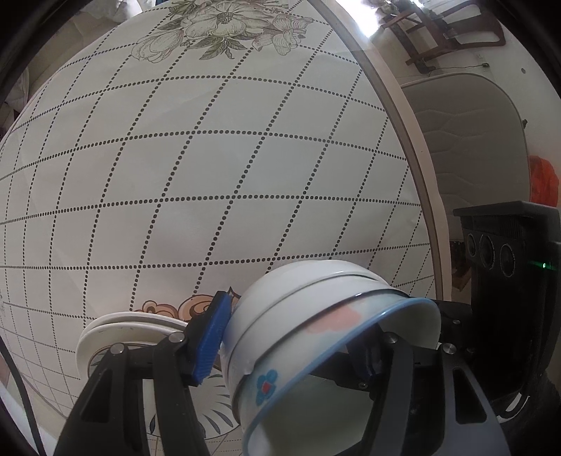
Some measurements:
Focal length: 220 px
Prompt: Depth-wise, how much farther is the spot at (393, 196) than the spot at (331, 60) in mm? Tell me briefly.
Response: Roughly 59 millimetres farther from the camera.

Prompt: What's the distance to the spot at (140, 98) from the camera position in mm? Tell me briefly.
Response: 130 millimetres, roughly.

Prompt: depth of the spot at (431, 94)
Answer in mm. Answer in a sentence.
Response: That's 285 millimetres.

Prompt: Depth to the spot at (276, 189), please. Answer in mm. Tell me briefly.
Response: 189 millimetres or so.

